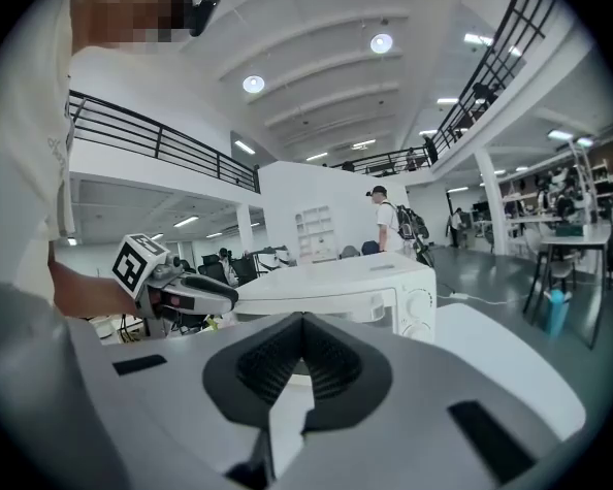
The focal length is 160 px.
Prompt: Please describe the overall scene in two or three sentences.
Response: The photo shows a spacious indoor workspace with high white ceilings, an upper level bordered by black railings, and a grey floor. A white appliance with round knobs stands in front of the camera, and a person wearing a dark cap and a backpack is standing behind it. Another person is close to the camera on the left, beside a gripper device bearing a black-and-white marker cube, while tables and shelving occupy the right side.

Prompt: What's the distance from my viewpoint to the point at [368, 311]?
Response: 0.7 ft

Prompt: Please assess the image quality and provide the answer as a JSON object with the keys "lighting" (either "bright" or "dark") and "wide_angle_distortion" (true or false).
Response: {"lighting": "bright", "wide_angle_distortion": true}

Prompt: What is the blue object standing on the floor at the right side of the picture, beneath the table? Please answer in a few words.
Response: A blue bin or bucket.

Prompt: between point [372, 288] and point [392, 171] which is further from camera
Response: point [392, 171]

